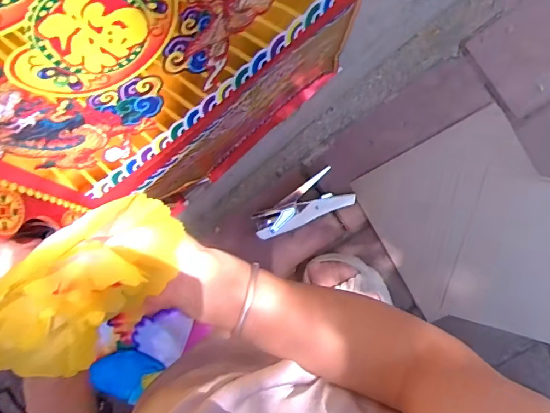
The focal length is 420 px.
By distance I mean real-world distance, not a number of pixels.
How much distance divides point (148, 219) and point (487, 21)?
0.578m

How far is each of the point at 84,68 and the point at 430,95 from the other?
0.538 m

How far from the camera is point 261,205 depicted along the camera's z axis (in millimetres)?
692

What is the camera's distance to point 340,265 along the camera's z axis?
648mm

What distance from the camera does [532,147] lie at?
612 millimetres

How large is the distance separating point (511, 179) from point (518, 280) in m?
0.155

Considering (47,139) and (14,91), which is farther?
(47,139)

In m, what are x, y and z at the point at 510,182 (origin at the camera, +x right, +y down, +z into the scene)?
(0.358, -0.037, 0.622)

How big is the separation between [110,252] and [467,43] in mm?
577

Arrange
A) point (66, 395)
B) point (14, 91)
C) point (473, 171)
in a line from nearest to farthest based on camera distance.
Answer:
point (14, 91) < point (66, 395) < point (473, 171)

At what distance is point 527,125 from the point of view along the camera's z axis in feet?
2.002

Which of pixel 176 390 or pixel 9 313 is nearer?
pixel 9 313

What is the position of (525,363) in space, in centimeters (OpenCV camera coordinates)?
(39.7, 24.9, 65.1)

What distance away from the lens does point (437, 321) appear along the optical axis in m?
0.659

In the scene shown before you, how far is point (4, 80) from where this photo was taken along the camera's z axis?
0.216 meters

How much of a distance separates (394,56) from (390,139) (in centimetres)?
12.5

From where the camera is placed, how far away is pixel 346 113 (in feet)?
2.159

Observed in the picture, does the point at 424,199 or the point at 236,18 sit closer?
the point at 236,18

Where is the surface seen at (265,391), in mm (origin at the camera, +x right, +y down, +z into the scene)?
(-7, 136, 307)

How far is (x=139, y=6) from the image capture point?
22.3cm

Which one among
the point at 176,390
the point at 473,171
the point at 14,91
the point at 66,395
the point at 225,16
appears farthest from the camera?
the point at 473,171

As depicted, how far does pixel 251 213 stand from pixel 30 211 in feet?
1.408

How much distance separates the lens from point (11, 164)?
26.3 cm
